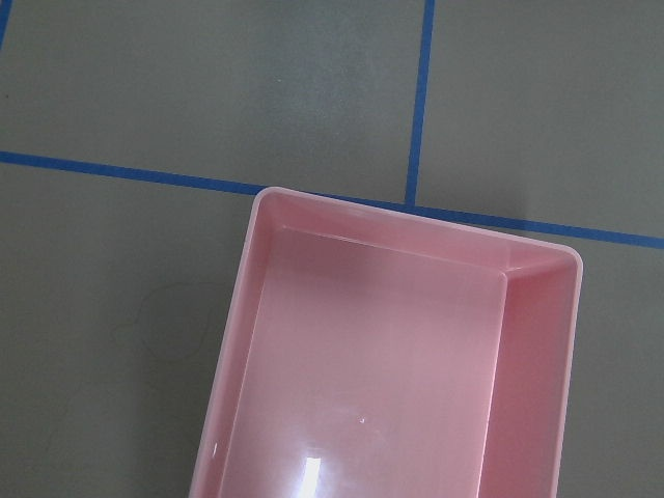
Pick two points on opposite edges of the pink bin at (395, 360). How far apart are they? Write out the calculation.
Actual size: about 24.7 cm
Edge pixels: (223, 340), (564, 409)
Size in the image = sqrt((564 - 223)^2 + (409 - 340)^2) = 348 px
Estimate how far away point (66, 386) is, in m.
0.415
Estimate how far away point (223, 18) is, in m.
0.466
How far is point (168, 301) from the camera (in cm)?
42.9
